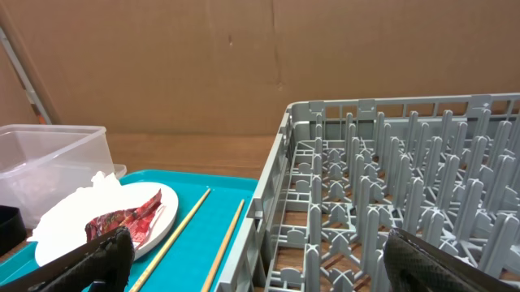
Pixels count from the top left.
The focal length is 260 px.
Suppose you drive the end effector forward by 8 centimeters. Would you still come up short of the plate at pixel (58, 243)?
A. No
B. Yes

B.

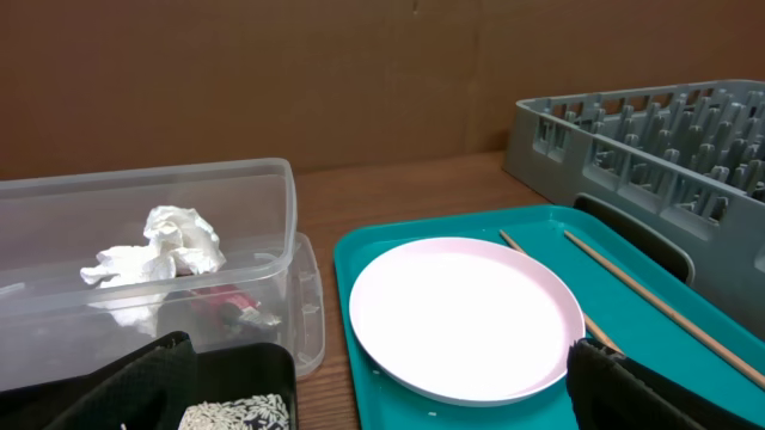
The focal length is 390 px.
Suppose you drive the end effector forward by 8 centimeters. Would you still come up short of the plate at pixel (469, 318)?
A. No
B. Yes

B.

